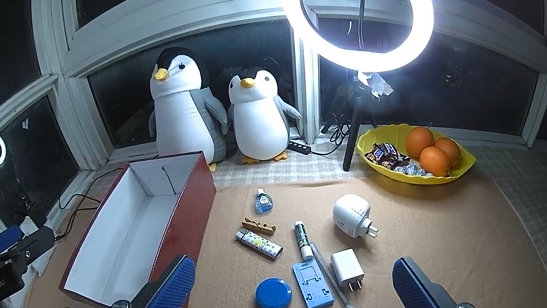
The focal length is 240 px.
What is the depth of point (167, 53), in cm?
39.2
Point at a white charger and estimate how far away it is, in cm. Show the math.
Pixel: (347, 269)
Edges: (335, 276), (360, 265)
Size in the image = √((360 − 335)² + (276 − 265)²) = 27 px
Physical size ≈ 3.8 cm
Distance = focal length × physical size ÷ size in the image = 240 × 3.8 ÷ 27 = 33.8 cm
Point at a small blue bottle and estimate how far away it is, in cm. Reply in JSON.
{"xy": [263, 200], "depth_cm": 42.6}
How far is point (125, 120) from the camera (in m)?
0.58
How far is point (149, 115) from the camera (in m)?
0.58
